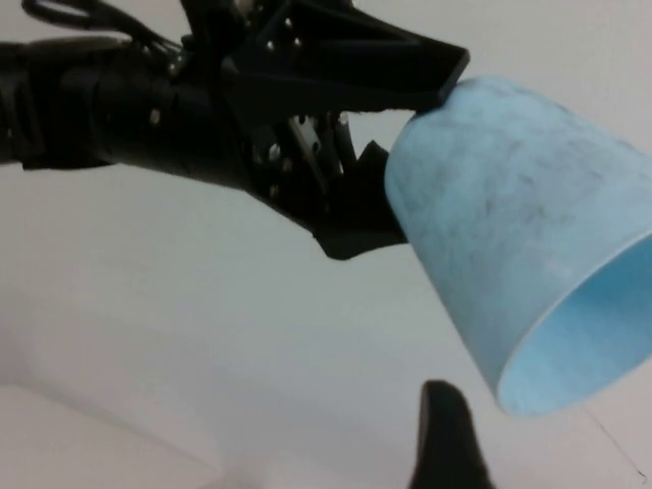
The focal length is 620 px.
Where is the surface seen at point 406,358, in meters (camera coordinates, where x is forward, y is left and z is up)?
(0.687, -0.092, -0.112)

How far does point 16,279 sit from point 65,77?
0.775 metres

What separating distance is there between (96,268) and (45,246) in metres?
0.099

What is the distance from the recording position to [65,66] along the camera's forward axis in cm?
29.5

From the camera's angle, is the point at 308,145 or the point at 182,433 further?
the point at 182,433

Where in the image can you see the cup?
(520, 225)

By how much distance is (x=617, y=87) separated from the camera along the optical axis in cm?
48.2

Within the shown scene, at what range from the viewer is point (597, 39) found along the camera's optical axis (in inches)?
18.93

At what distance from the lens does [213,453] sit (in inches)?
35.43

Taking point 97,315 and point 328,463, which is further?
point 97,315

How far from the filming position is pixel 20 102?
312mm

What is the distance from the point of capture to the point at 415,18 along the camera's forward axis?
54.7cm

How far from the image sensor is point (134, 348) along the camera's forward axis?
90.2 centimetres

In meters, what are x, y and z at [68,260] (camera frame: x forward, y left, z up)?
(0.901, 0.370, -0.003)

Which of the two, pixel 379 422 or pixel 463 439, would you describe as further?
pixel 379 422

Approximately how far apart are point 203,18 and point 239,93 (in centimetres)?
2.7

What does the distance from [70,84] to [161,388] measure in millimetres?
684

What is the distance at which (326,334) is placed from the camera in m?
0.736
